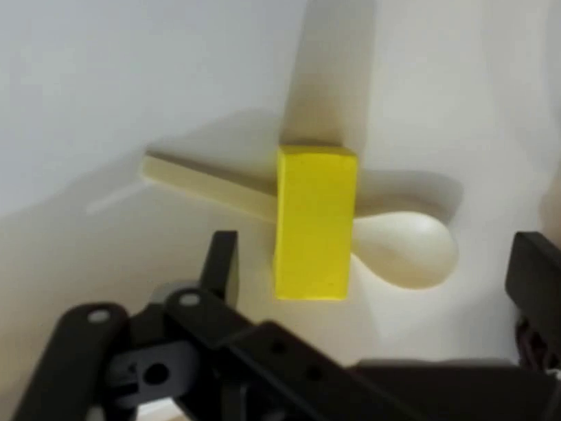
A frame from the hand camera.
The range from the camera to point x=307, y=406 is 7.8 centimeters.
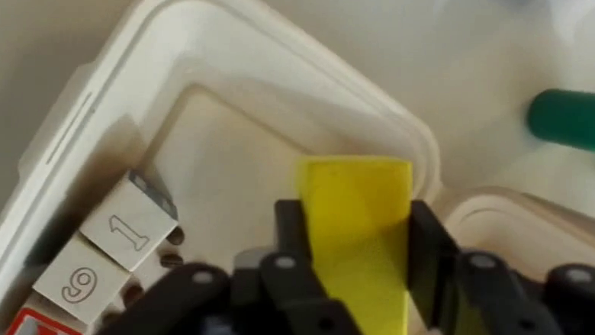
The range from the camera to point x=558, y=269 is 12.8 centimeters.
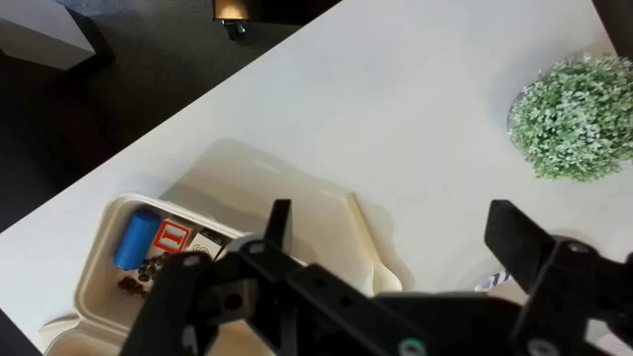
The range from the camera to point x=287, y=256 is 11.2 centimeters.
